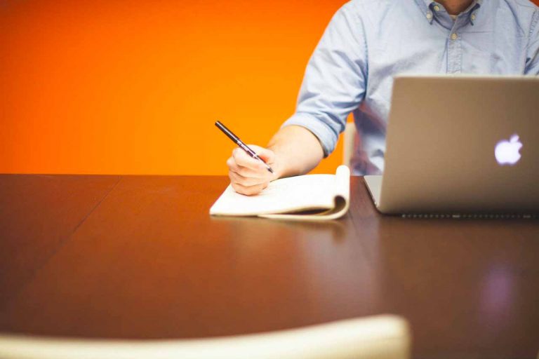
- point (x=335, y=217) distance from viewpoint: 106 centimeters.
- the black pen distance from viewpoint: 118 centimeters.
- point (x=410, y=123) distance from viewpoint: 98 centimeters.
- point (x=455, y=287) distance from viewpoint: 87 centimeters.
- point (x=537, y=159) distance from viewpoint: 100 centimeters.
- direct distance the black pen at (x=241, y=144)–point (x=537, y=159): 47 centimeters.
